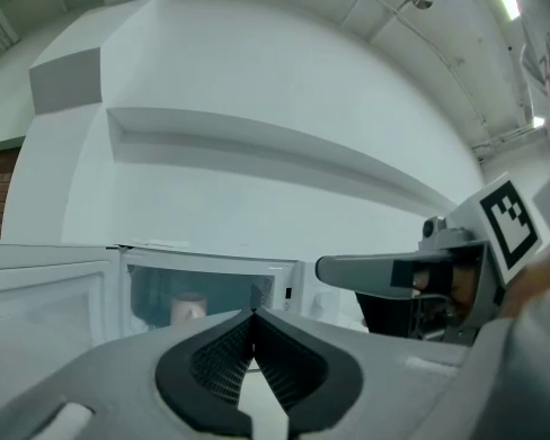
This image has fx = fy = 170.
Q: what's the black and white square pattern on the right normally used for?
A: Visual tracking or pose estimation.
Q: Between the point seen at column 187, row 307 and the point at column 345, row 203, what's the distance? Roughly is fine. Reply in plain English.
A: Between the point seen at column 187, row 307 and the point at column 345, row 203, the distance is 83 centimeters.
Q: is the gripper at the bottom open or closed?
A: The black fingers look closed, with their tips touching.
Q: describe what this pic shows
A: A wide-angle view over black gripper fingers toward a white box-like unit with an open door against a white wall, with another gripper-like device carrying a black-and-white marker on the right.
